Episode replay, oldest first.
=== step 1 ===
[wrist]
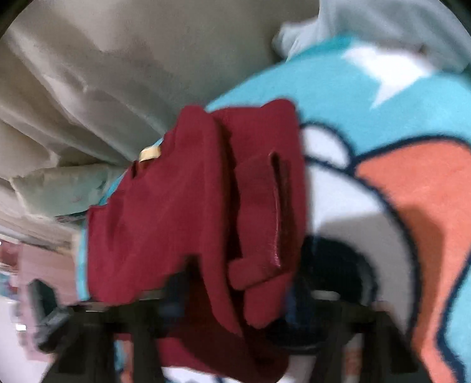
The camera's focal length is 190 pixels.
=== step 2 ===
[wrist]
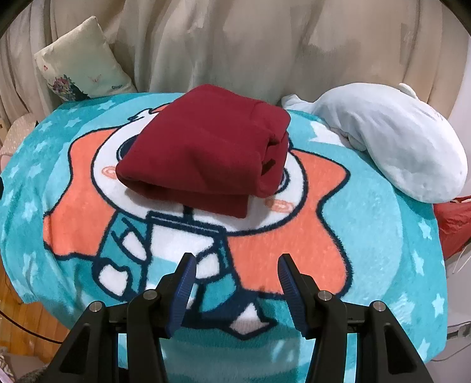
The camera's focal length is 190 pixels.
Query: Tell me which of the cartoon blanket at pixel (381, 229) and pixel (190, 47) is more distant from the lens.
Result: pixel (190, 47)
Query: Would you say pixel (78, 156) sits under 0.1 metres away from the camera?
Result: no
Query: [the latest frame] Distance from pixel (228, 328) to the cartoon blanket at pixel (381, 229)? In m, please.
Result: 0.246 metres
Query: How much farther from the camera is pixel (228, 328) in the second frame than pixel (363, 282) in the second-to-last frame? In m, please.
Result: 0.066 metres
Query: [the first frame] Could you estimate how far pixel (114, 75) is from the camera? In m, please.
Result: 0.201 metres
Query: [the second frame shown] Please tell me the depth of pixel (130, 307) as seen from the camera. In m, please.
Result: 0.062 metres
